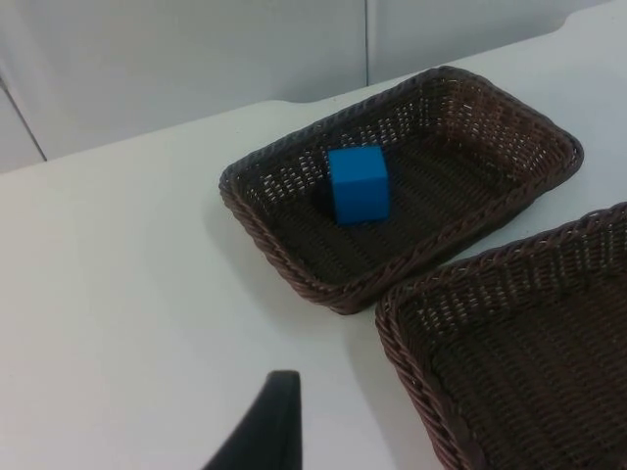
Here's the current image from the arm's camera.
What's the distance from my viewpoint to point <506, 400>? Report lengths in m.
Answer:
Roughly 0.442 metres.
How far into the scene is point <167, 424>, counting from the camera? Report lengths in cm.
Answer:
Maybe 46.6 centimetres.
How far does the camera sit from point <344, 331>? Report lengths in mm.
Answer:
Estimated at 506 millimetres.
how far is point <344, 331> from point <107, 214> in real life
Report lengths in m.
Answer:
My estimate is 0.285 metres.
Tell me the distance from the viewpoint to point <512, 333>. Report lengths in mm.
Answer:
Around 477 millimetres.
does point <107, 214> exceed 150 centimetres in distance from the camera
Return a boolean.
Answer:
False
